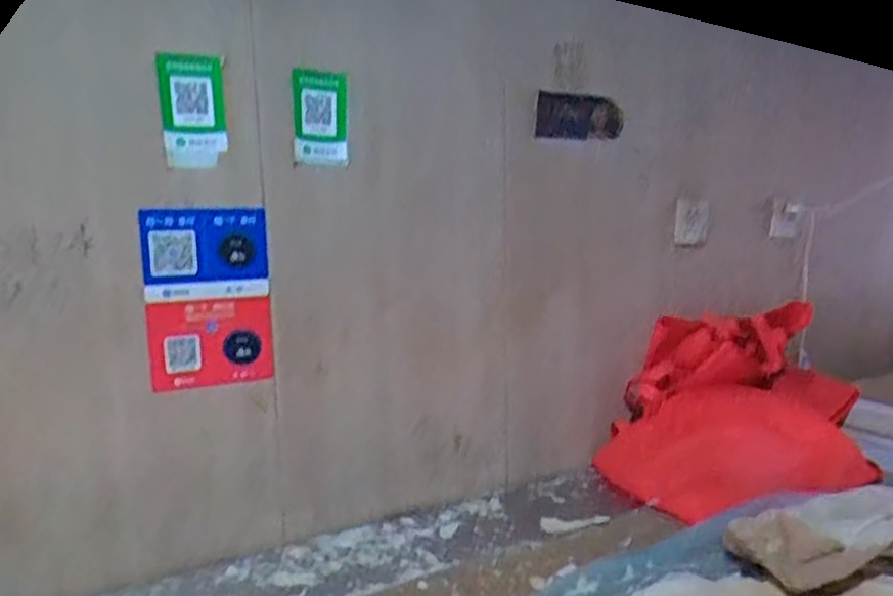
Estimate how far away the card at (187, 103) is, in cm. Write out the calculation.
Endpoints: (188, 53), (196, 168)
True size ≈ 14.9 cm
Apparent size = sqrt((196 - 188)^2 + (168 - 53)^2) = 115 px
Focal length ≈ 750 px
Depth = focal length * true size / apparent size = 750 * 14.9 / 115 = 97.2 cm
